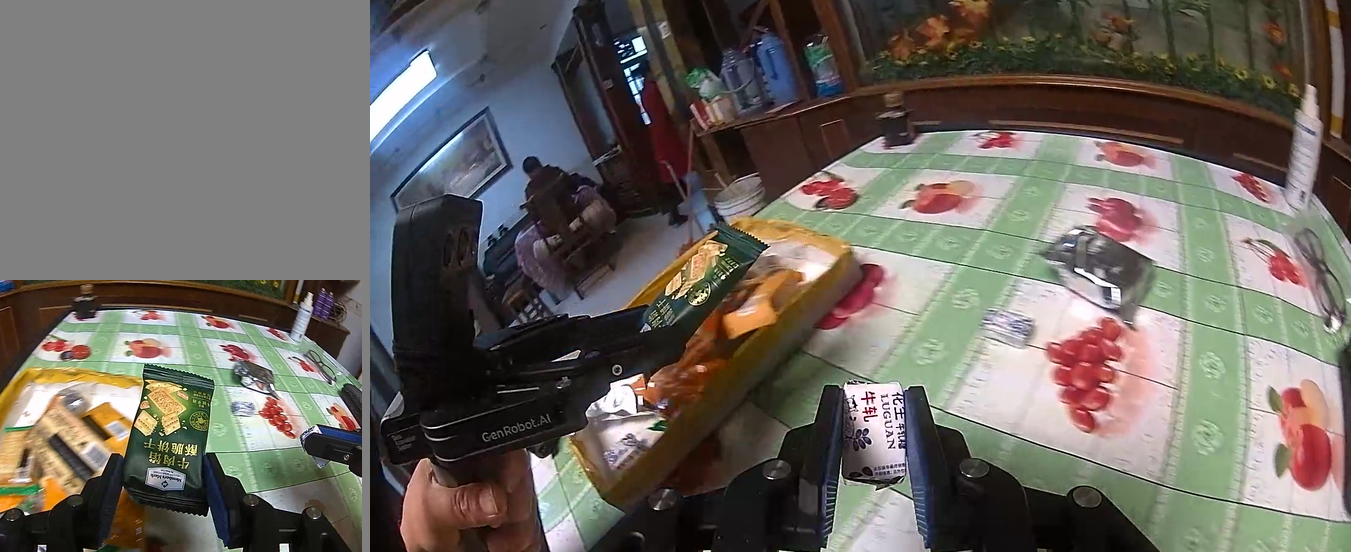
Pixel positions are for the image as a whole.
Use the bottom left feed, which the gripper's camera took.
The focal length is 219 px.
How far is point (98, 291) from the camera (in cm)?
110.9
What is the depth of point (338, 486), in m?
0.219
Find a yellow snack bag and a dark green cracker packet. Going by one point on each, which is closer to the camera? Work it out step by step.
Yellow snack bag: at (12, 456), depth ≈ 17.8 cm
Dark green cracker packet: at (172, 435), depth ≈ 12.5 cm
Compare the depths: 12.5 < 17.8
Closer: dark green cracker packet
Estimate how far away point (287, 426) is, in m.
0.300
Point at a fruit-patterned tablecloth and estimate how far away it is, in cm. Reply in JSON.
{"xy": [244, 464], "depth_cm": 24.6}
